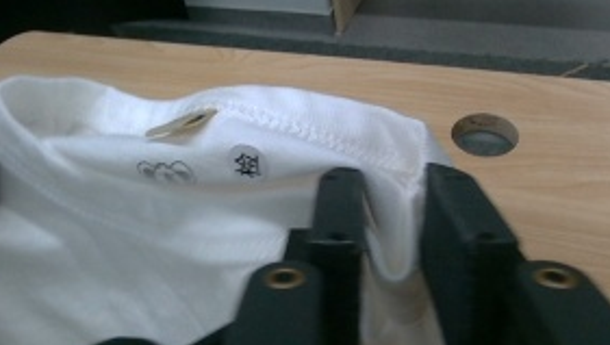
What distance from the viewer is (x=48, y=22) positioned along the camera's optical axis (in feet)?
4.92

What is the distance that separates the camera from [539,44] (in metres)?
1.33

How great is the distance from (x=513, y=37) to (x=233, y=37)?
0.90 m

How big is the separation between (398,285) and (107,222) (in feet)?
0.26

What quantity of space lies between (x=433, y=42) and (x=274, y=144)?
1.44m

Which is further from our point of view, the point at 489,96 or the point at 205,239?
the point at 489,96

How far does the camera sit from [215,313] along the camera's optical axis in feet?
0.40

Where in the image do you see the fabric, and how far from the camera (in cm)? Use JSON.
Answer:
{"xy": [163, 239], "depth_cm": 12.5}

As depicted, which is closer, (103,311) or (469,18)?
(103,311)

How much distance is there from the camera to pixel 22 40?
0.58 meters

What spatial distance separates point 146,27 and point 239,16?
12.75 inches

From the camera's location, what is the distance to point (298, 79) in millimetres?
432

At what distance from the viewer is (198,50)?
497 millimetres

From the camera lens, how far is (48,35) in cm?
57.4

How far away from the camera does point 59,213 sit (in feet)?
0.43

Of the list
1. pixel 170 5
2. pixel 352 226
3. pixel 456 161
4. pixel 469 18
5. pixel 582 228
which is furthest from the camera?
pixel 170 5

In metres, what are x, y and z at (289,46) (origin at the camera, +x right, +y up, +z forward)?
(-0.046, 0.405, 1.530)

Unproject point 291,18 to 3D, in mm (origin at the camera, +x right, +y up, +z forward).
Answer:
(-41, 524, 1615)
